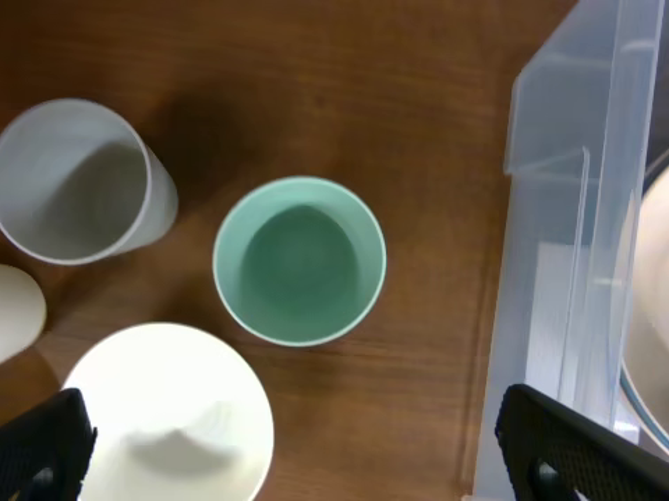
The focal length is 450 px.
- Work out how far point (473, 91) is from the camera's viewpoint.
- Around 0.30 m.
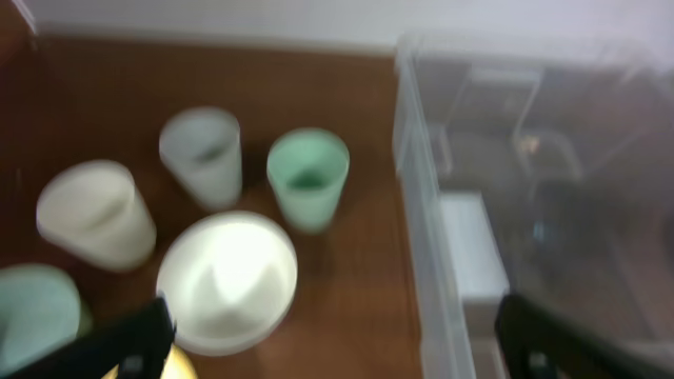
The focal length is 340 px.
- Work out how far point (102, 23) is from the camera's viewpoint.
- Around 0.59 m.
